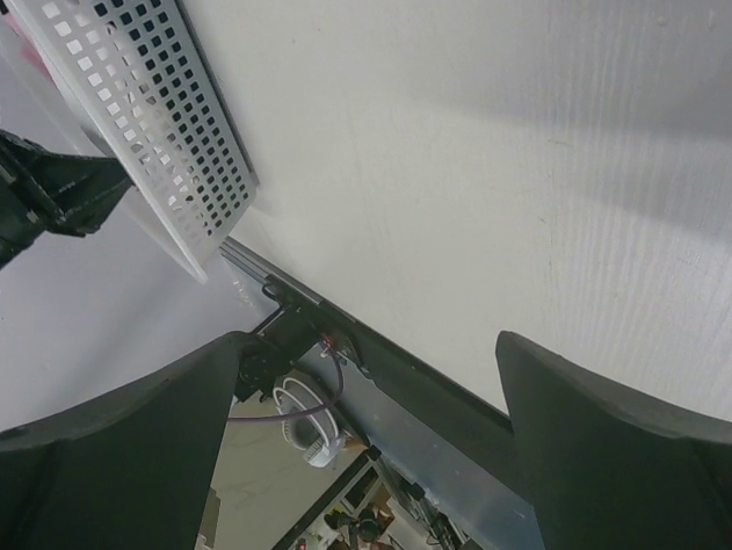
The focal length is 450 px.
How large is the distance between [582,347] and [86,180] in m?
0.429

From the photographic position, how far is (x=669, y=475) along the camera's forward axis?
2.53 inches

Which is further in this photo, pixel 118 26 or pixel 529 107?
pixel 118 26

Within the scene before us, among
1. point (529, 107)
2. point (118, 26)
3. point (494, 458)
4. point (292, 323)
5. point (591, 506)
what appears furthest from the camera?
point (292, 323)

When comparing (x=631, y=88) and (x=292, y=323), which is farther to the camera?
(x=292, y=323)

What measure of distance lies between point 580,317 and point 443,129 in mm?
121

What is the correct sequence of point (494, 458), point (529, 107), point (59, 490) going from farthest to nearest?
point (494, 458), point (529, 107), point (59, 490)

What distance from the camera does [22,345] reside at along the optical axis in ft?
2.269

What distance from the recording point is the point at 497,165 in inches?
8.43

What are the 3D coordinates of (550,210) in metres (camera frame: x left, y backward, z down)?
(-0.085, -0.208, -0.030)

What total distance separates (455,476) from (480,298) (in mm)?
431

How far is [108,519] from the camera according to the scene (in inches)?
3.06

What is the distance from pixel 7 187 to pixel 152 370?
0.553 meters

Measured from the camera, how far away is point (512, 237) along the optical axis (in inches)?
9.37

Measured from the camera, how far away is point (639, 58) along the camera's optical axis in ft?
0.466

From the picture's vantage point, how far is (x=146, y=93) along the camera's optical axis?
34.3 centimetres

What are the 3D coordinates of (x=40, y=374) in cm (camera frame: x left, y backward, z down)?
(52.8, -72.7, 16.1)

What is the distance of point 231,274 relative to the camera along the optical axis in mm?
896

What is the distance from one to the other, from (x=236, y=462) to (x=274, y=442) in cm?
27.1

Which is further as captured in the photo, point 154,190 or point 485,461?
point 485,461

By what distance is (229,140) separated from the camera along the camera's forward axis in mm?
419

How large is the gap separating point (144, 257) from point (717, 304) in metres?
0.784

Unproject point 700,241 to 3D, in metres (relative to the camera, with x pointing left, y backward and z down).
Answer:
(-0.123, -0.164, -0.012)
